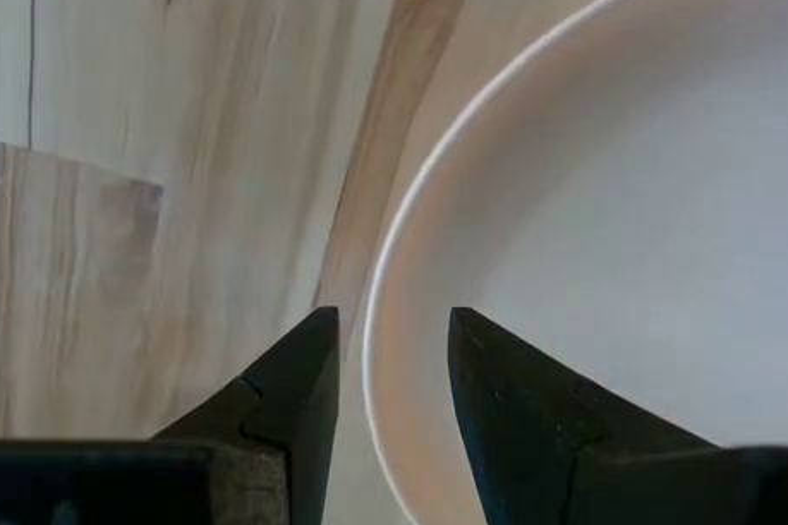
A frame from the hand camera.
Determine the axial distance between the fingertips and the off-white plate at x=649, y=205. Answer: Approximately 4.2 centimetres.
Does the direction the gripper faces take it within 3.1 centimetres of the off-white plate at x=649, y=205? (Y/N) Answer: N.
